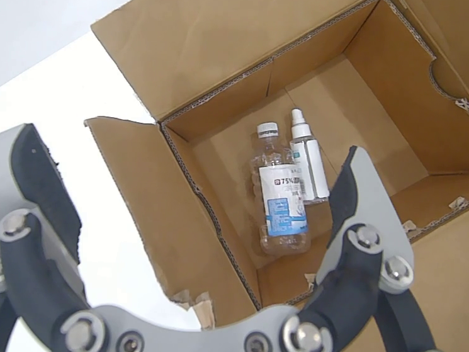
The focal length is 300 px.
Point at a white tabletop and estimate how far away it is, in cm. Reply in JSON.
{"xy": [12, 113], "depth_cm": 55.7}
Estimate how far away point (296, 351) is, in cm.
5.6
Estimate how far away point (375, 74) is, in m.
0.426
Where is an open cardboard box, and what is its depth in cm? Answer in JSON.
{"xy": [435, 103], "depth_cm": 34.0}
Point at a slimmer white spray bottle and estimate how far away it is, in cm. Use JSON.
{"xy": [309, 159], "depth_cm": 42.6}
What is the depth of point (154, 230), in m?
0.219
